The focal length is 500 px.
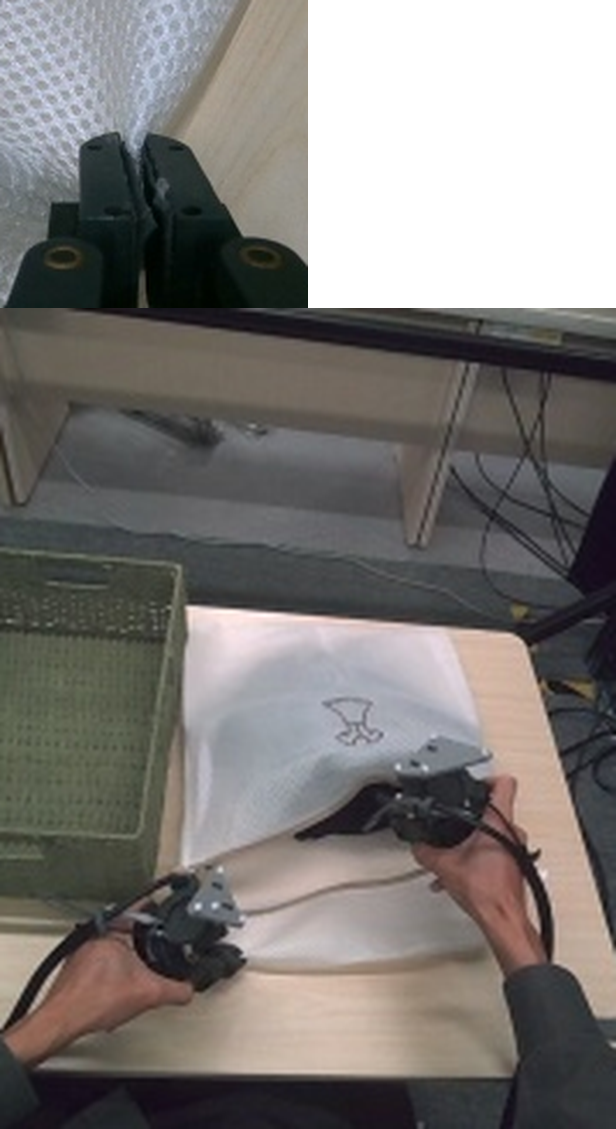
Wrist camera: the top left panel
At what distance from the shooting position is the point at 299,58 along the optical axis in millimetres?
131

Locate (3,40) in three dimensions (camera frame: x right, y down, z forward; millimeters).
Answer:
(-31, -23, 100)

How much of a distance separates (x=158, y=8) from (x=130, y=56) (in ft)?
0.04

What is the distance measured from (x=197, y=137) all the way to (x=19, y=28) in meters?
0.05

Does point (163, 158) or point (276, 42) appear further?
point (276, 42)

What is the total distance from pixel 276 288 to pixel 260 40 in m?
0.08

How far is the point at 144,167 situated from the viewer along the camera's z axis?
0.09 m

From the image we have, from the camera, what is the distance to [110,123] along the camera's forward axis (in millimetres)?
98

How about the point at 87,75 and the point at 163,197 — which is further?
the point at 87,75

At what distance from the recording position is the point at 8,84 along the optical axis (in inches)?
3.86

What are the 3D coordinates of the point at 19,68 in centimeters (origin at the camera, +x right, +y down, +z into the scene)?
(-2.7, -1.7, 9.9)

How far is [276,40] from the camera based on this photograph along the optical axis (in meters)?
0.13

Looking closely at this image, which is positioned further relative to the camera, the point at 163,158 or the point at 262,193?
the point at 262,193

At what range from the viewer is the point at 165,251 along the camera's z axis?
0.253 feet

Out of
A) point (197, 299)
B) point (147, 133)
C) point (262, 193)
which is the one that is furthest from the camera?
point (262, 193)

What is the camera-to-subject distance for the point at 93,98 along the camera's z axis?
0.10m

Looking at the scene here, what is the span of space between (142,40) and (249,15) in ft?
0.15

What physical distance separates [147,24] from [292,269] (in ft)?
0.18

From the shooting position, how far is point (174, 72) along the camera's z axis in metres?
0.10

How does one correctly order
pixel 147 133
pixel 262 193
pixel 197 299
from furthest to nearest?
pixel 262 193, pixel 147 133, pixel 197 299

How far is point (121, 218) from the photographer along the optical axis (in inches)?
2.91

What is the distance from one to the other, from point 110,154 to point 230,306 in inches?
1.43

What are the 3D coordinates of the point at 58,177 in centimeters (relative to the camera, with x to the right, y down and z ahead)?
(-1.8, 0.4, 9.5)
